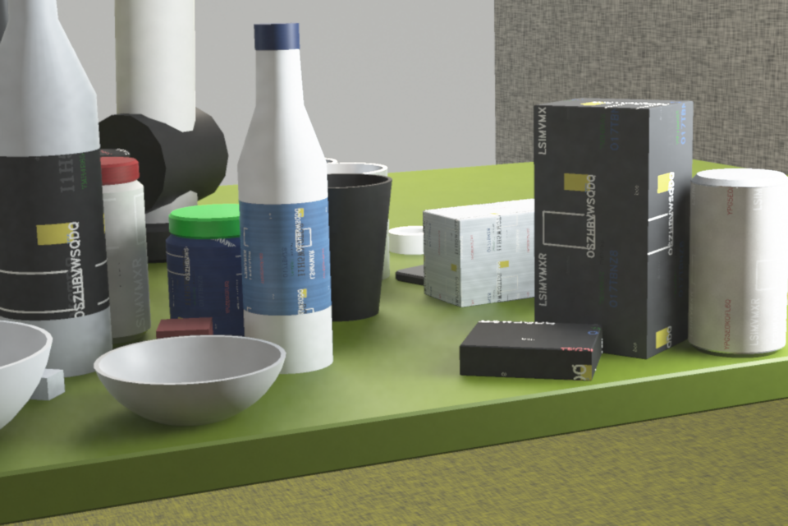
The straight-line distance between the bottle near (284,211) and the box near (532,350) is 186 millimeters.
The distance between the camera and the box near (532,350) comes out to 903 millimeters.
The nearer to the camera, of the spot at pixel (471,238) and the bottle near (284,211), is the bottle near (284,211).
From where the picture was taken, the bowl near (190,367) is about 891 millimeters away.
